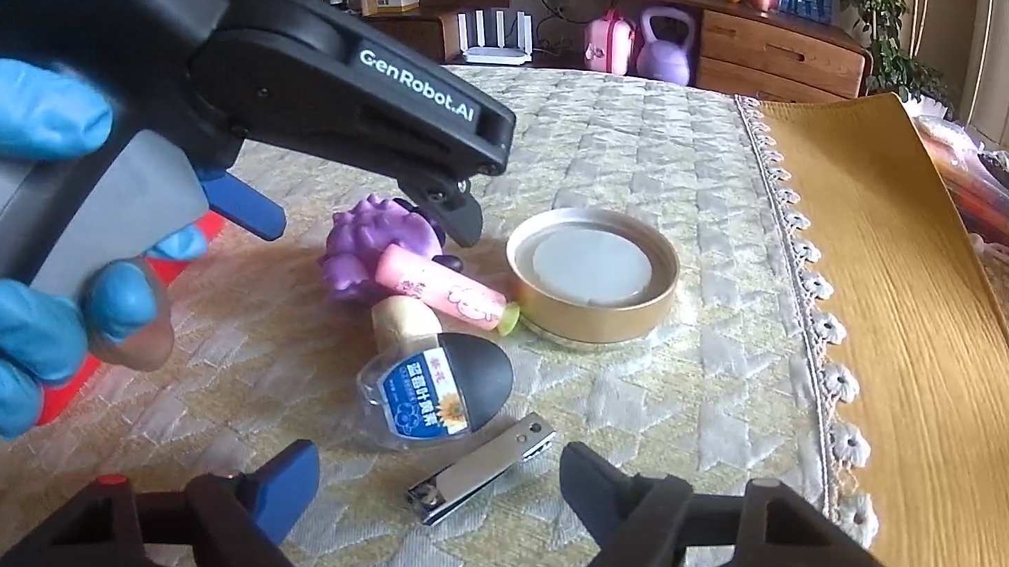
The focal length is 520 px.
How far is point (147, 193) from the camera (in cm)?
12.1
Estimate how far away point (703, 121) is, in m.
0.385
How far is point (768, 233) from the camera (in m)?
0.260
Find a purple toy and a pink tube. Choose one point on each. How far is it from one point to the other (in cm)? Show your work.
Purple toy: at (377, 223), depth ~ 20.8 cm
Pink tube: at (408, 273), depth ~ 19.4 cm
Difference across the image ~ 2.6 cm
Depth difference = 20.8 - 19.4 = 1.4 cm
Straight-line distance = sqrt(difference across the image**2 + depth difference**2) = sqrt(2.6**2 + 1.4**2) = 3.0 cm
